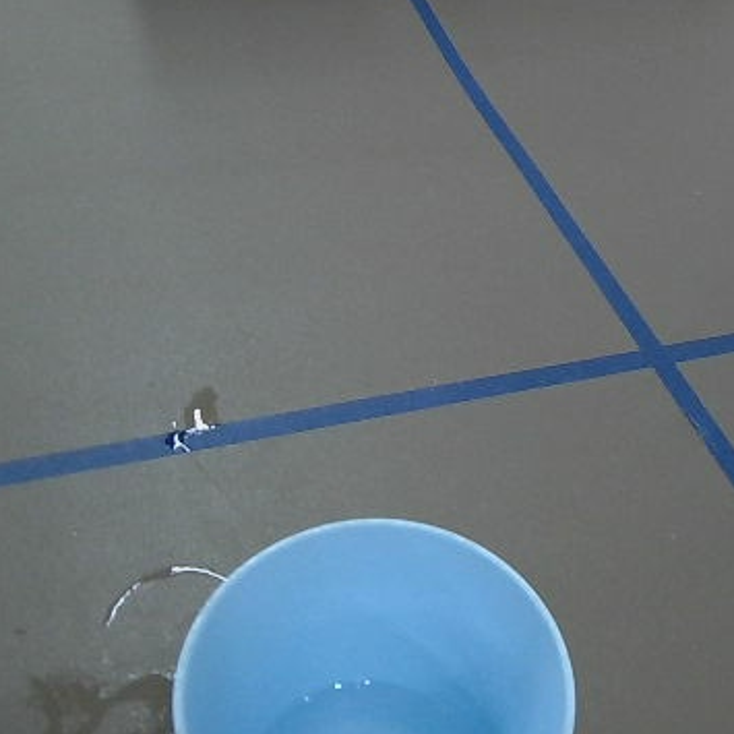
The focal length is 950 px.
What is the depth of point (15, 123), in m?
0.454
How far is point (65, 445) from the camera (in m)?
0.322
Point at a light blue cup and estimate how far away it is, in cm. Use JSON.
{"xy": [373, 685], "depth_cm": 24.6}
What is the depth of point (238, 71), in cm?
50.9
